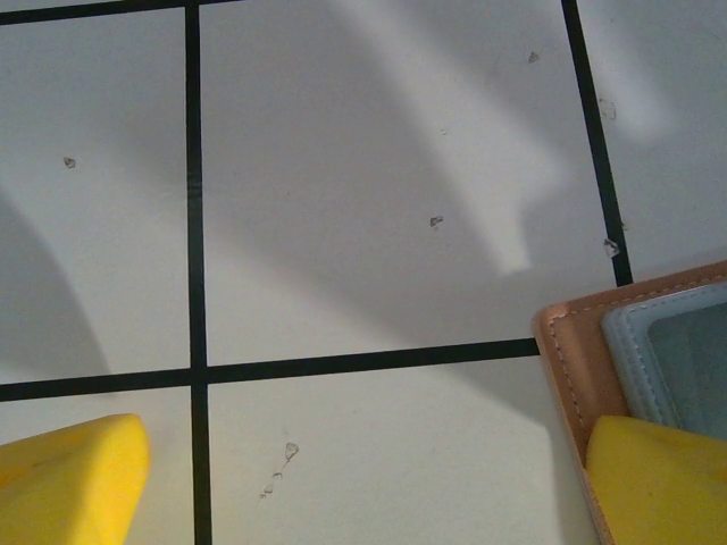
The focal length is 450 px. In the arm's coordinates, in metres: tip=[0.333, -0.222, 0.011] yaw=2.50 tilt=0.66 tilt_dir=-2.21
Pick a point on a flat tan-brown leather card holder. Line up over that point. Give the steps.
Flat tan-brown leather card holder: at (571, 363)
Going straight down, the gripper lands at: (368, 434)
Gap right in the picture: about 0.045 m
Gap up in the picture: about 0.015 m
Picture right, in the arm's axes = (cos(yaw), sin(yaw)) = (cos(2.50), sin(2.50)) = (-0.801, 0.598)
Picture up, in the arm's axes = (-sin(yaw), cos(yaw)) = (-0.598, -0.801)
Move = gap right * picture right + gap up * picture up = 0.045 * (-0.801, 0.598) + 0.015 * (-0.598, -0.801) = (-0.045, 0.015) m
New position = tip + move = (0.333, -0.222) + (-0.045, 0.015) = (0.288, -0.207) m
Length of the move = sqrt((-0.045)^2 + 0.015^2) = 0.047 m
Already lined up (within 0.02 m)? 0.047 >= 0.02, so no
